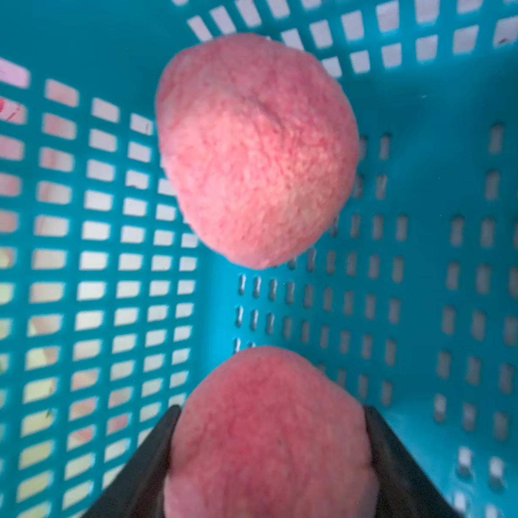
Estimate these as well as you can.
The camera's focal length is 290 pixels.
- What would it take, sideways and vertically, for the arm to point at the basket near 481,314 (millimetres)? Number only. Use signs: + is left and down.
= [-73, -26]
- Is the peach near 270,448 less than 40 mm away from the gripper tips or not? True or false?
= true
- how far forward must the claw go to be level with the basket near 481,314
Answer in millimetres. Number only.
= 20
